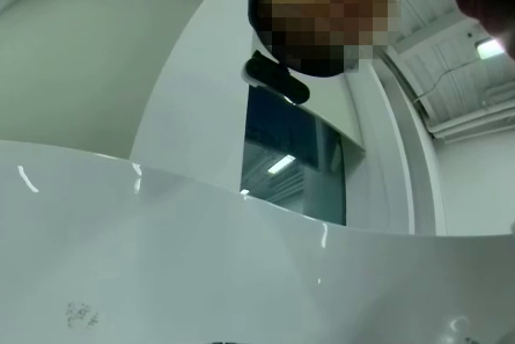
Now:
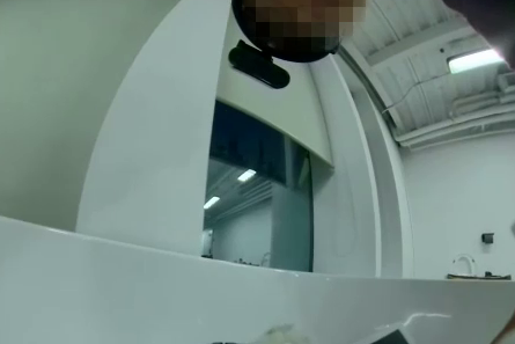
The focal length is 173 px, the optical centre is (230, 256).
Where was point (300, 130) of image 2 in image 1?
[330, 113]
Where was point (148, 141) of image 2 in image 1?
[207, 111]
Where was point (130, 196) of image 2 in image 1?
[194, 152]
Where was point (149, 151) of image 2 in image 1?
[209, 118]
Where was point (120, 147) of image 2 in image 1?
[184, 114]
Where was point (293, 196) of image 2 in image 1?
[325, 180]
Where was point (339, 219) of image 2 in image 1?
[372, 200]
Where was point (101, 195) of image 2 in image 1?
[169, 150]
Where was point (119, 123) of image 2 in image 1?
[181, 95]
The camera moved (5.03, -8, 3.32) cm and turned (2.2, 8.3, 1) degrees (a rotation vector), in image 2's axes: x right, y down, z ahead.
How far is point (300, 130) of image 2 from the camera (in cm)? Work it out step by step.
Same point in image 1: (330, 113)
Lens distortion: too large to triangulate
Depth by eye ≈ 71.7 cm
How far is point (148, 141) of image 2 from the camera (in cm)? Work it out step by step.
Same point in image 1: (207, 111)
Lens distortion: too large to triangulate
Depth by eye ≈ 25.9 cm
